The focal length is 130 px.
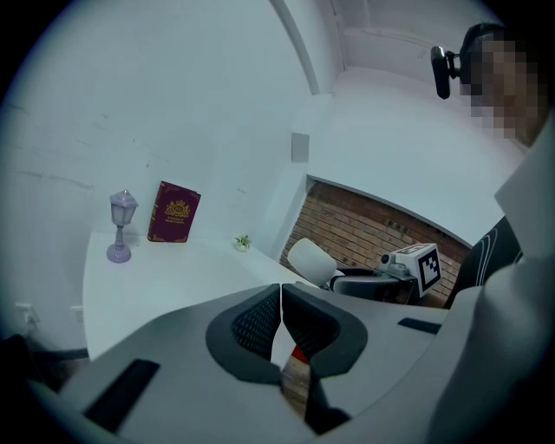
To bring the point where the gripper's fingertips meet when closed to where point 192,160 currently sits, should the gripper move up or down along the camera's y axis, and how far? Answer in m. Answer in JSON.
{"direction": "up", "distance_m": 0.285}

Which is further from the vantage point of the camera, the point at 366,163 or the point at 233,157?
the point at 366,163

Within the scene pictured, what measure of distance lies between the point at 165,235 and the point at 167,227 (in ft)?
0.109

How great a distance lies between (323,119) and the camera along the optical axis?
863 millimetres

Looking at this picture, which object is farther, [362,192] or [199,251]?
[362,192]

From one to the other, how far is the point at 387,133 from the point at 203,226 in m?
1.445

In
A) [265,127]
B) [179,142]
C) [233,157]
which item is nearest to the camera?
[179,142]

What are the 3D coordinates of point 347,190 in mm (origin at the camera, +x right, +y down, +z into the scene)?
(572, -247, 997)

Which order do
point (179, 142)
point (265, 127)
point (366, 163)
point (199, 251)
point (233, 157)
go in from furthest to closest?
point (366, 163) > point (265, 127) > point (233, 157) > point (199, 251) > point (179, 142)

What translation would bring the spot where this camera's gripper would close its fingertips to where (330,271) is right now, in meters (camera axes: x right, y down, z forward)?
(0.066, 0.020, 0.061)

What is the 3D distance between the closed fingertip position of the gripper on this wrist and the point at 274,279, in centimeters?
50.0

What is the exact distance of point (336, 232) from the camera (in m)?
0.995

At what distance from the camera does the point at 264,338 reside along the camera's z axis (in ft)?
0.235

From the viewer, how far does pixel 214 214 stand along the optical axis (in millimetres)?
625

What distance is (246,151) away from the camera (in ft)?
2.087

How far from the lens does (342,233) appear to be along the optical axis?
0.974m

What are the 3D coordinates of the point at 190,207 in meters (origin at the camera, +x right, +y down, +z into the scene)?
(-0.351, -0.050, 0.465)

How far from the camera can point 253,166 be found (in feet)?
2.364

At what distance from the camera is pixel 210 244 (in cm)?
60.4

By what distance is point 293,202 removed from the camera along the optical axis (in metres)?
1.005

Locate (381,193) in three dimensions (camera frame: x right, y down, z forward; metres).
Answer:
(0.713, -0.183, 0.763)

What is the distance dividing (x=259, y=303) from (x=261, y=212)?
0.900 meters

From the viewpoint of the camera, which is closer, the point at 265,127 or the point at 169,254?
the point at 169,254

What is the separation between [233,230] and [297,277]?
466 millimetres

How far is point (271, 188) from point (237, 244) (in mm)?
496

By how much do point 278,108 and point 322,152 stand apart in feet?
1.576

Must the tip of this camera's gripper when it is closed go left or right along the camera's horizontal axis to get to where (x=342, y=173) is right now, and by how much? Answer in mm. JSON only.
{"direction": "right", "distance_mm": 475}
